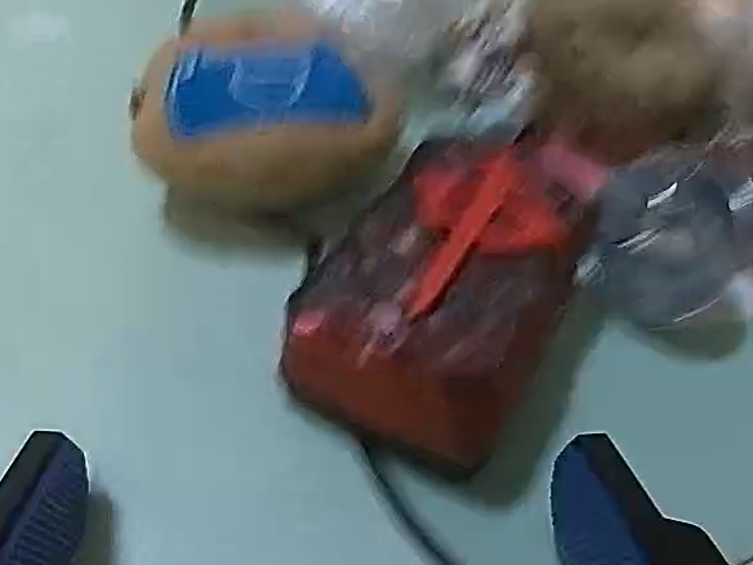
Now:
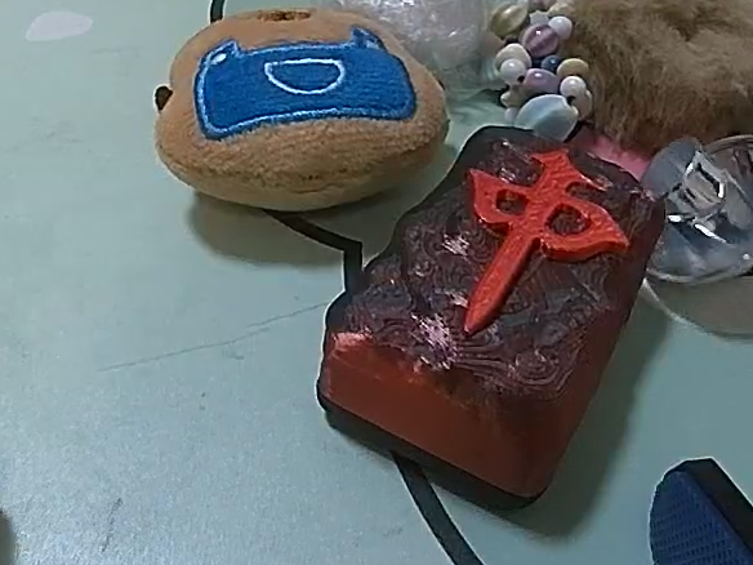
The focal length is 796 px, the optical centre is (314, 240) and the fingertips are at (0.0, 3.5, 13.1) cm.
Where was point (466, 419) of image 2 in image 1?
[410, 399]
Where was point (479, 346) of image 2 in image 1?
[420, 333]
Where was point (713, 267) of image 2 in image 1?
[648, 262]
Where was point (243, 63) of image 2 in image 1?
[210, 75]
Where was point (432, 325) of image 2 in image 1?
[379, 314]
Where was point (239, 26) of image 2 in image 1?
[207, 37]
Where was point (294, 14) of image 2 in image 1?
[259, 26]
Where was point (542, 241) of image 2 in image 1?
[481, 239]
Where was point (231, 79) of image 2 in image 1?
[200, 89]
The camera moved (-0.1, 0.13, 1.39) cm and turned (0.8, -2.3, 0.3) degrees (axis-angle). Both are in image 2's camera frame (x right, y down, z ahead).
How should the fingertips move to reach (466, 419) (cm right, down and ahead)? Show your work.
Same point in image 1: (410, 399)
Lens distortion: too large to triangulate
Depth by eye ~ 11.3 cm
Right of the camera = (x - centre x) * depth / focal length = (466 - 314) * 11.3 / 796 = 2.2 cm
Down from the camera = (y - centre y) * depth / focal length = (419 - 240) * 11.3 / 796 = 2.5 cm
From the fingertips = (right, down, depth) - fingertips = (2.2, 2.5, 11.3) - (0.0, 3.5, 13.1) = (2.2, -1.0, -1.8) cm
Is that point where the fingertips would close? maybe
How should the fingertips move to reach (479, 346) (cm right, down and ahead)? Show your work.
Same point in image 1: (420, 333)
Lens distortion: small
Without the rotation = (420, 333) rotated by (-0.8, 2.3, -0.3) degrees = (453, 344)
Shift in x = 453 - 479 = -26 px
Pixels from centre = 453 - 314 = 139 px
Depth = (focal length * move right - pixels from centre * move ahead) / shift = (796 * (-0.1) - 139 * 1.39) / (-26) = (-79.6 - 193.21) / (-26) = -272.81 / (-26) = 10.5 cm
Right of the camera = (x - centre x) * depth / focal length = (479 - 314) * 10.5 / 796 = 2.2 cm
Down from the camera = (y - centre y) * depth / focal length = (346 - 240) * 10.5 / 796 = 1.4 cm
From the fingertips = (right, down, depth) - fingertips = (2.2, 1.4, 10.5) - (0.0, 3.5, 13.1) = (2.2, -2.1, -2.6) cm
Is that point where the fingertips would close? no
